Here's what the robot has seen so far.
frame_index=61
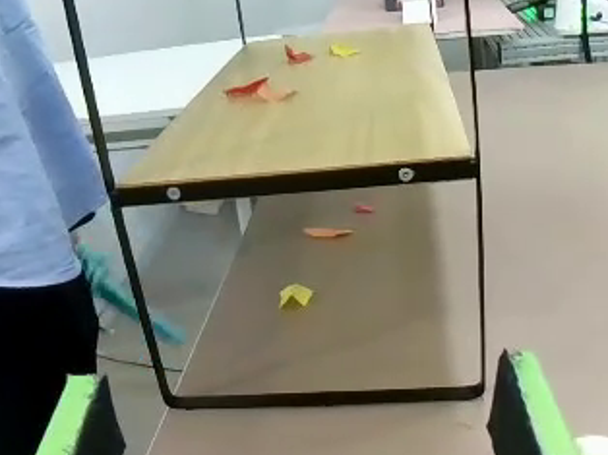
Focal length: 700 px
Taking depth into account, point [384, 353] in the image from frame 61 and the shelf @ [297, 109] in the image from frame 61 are 177 mm apart.
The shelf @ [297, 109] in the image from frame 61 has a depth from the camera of 466 mm.
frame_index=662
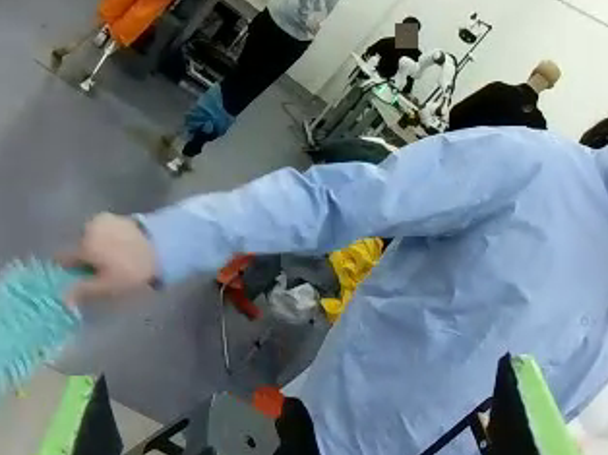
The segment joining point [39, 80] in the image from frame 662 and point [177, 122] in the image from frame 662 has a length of 945 mm.
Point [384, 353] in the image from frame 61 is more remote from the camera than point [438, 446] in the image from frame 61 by 88 mm.
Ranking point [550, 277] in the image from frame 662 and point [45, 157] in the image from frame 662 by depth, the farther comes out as point [45, 157] in the image from frame 662.
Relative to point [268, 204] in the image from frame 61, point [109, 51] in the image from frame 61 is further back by 1765 mm.
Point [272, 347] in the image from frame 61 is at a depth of 500 mm.
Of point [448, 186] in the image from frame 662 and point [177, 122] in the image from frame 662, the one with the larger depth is point [177, 122] in the image from frame 662.
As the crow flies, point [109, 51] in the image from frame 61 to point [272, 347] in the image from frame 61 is 2250 mm.
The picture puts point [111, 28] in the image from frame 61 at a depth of 2535 mm.
